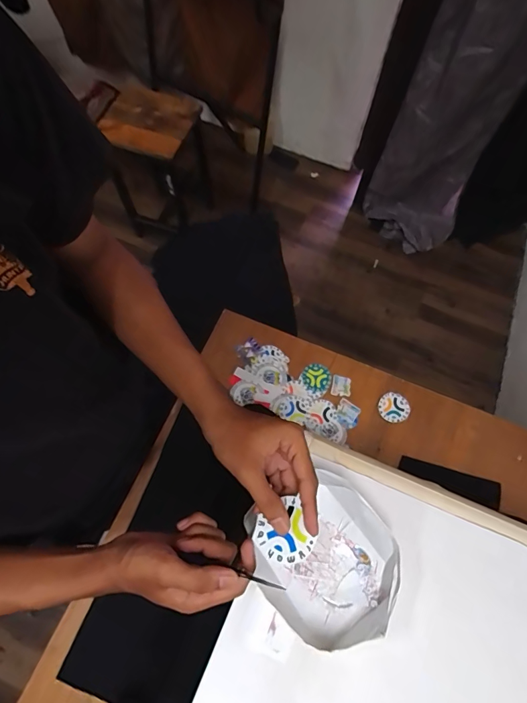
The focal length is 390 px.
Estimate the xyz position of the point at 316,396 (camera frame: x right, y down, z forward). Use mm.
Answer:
(100, 86, 748)

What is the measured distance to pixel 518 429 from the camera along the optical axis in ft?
2.405

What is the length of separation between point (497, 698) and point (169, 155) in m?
1.485

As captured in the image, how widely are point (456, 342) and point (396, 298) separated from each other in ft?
1.035

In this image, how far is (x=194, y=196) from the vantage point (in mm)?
1726

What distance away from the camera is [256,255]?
1.776 m

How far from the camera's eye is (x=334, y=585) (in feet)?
1.602

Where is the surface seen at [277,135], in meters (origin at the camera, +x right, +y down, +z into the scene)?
(0.067, -1.050, 1.918)

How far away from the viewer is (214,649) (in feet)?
1.528

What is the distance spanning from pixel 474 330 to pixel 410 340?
29.5cm

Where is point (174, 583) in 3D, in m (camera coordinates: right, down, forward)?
(-0.077, 0.201, 0.342)

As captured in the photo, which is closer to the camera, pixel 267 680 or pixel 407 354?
pixel 267 680

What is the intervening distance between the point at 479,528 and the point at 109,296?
21.35 inches

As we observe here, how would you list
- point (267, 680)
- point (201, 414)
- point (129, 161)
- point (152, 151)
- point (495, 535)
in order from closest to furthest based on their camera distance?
point (201, 414)
point (267, 680)
point (495, 535)
point (152, 151)
point (129, 161)

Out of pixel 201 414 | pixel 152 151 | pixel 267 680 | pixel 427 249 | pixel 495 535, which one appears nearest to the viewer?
pixel 201 414

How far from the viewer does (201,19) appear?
4.307 feet

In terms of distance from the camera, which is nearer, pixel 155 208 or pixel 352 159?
pixel 155 208

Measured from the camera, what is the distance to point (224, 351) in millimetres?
765

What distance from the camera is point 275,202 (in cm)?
193.8

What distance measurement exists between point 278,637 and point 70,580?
26.2cm

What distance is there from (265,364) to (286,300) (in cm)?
106.9

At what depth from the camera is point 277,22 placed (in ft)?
3.938

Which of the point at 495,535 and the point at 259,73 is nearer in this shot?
the point at 495,535
